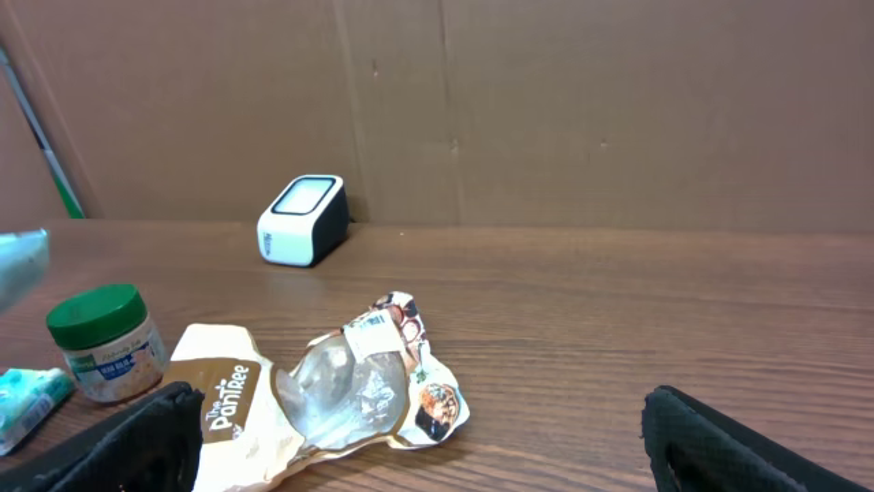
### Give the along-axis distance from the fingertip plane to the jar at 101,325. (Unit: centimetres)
About 21.8 centimetres.

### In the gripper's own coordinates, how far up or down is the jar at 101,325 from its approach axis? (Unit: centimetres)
Down 13.4 centimetres.

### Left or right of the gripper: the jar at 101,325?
Left.

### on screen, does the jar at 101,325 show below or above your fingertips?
Above.

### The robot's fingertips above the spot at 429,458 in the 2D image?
Yes.

